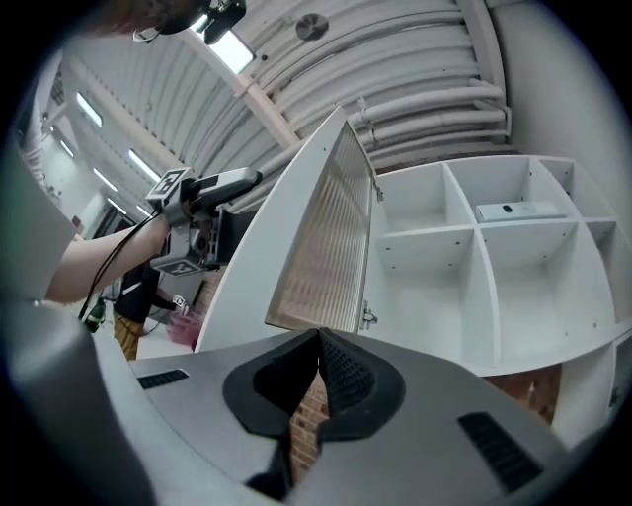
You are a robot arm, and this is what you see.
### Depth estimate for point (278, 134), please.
126.2 centimeters

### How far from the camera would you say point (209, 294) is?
176.0 centimeters

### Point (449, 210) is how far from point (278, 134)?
158.6 centimeters

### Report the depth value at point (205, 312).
156.9 centimeters

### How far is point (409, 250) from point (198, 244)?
53.0 centimeters

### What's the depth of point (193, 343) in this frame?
116.4 centimeters

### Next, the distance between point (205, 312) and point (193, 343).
46.2 centimeters

